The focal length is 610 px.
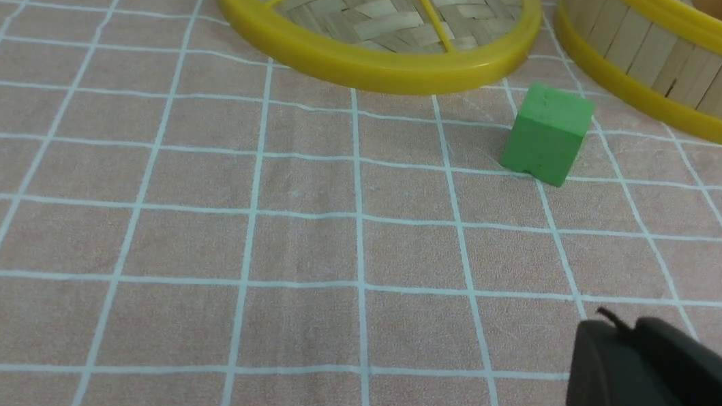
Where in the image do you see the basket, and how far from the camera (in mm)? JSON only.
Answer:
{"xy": [686, 67], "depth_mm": 352}

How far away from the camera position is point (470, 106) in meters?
0.359

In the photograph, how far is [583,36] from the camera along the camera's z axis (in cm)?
40.0

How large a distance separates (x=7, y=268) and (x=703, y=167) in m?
0.349

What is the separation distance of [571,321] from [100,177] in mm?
215

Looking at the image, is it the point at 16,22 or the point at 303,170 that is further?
the point at 16,22

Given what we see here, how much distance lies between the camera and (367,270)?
0.861 ft

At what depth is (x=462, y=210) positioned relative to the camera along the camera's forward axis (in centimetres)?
29.6

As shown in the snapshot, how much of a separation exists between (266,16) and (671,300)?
26.4 centimetres

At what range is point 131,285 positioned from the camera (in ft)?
0.796

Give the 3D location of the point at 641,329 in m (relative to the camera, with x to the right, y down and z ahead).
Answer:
(0.049, 0.022, 0.107)

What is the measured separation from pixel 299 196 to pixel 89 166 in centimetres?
9.5

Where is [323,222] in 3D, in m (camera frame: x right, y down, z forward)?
(-0.017, 0.009, 0.279)

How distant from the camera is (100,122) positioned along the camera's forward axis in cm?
30.7

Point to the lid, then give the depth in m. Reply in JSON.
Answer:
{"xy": [380, 18], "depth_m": 0.368}

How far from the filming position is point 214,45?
366mm

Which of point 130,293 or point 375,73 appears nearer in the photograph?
point 130,293

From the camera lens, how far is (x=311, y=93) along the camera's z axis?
34.7cm

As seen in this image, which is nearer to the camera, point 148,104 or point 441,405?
point 441,405
